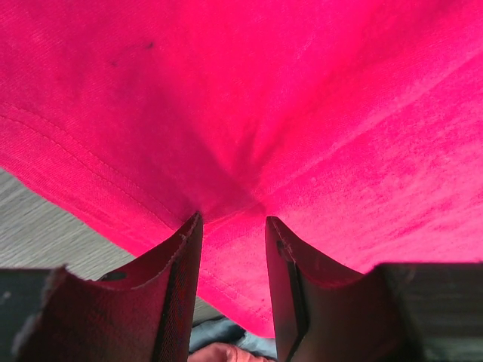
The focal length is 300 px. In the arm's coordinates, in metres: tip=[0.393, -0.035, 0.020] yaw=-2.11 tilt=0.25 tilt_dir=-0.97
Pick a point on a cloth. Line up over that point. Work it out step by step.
Cloth: pixel (326, 116)
Going straight down, the gripper lands at: (234, 213)
Error right in the image ≈ 0.038 m
Error up in the image ≈ 0.054 m
Image right, in the arm's axes = (cos(yaw), sin(yaw)) = (cos(-2.11), sin(-2.11)) = (-0.513, -0.858)
Image up, in the arm's axes = (-sin(yaw), cos(yaw)) = (0.858, -0.513)
Move = error right × image right + error up × image up = 0.038 × (-0.513, -0.858) + 0.054 × (0.858, -0.513) = (0.027, -0.060) m
Goal = tip + move = (0.393, -0.035) + (0.027, -0.060) = (0.420, -0.095) m
Length of the move = √(0.027² + (-0.060)²) = 0.066 m
Lined up before the move (within 0.02 m)? 0.066 ≥ 0.02, so no
